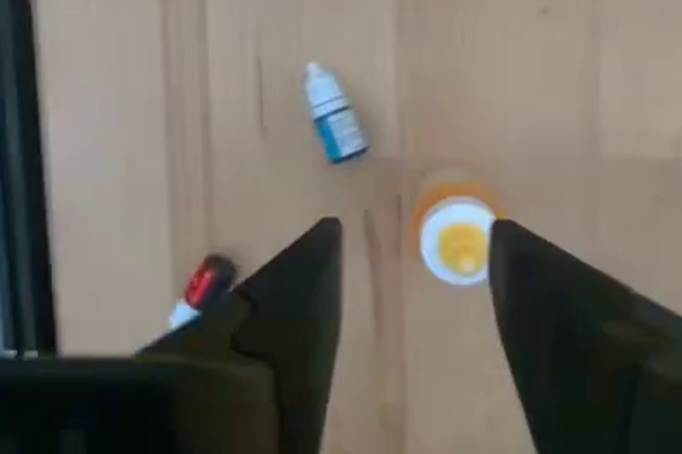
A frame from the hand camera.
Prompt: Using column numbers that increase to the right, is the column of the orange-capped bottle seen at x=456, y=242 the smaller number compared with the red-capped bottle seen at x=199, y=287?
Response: no

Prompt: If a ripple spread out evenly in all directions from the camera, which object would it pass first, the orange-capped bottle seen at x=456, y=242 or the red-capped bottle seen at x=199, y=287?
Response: the orange-capped bottle

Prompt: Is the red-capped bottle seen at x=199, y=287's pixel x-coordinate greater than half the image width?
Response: no

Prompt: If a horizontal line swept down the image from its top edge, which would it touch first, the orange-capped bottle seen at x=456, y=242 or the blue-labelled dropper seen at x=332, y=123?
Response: the blue-labelled dropper

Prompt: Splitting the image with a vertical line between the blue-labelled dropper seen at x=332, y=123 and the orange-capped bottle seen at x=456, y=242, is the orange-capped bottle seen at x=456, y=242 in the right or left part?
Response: right

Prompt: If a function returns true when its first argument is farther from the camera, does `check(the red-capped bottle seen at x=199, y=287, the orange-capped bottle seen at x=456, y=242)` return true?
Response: yes

